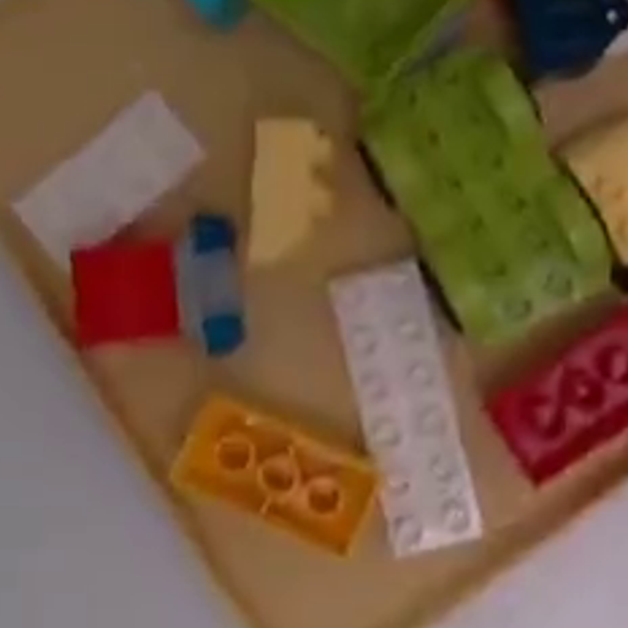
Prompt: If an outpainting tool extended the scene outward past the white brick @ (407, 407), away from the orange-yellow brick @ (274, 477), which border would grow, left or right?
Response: Right.

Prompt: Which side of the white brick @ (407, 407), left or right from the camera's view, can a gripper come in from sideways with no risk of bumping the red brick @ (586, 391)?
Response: Left.

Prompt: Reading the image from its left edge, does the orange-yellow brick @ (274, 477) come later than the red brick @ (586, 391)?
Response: No.

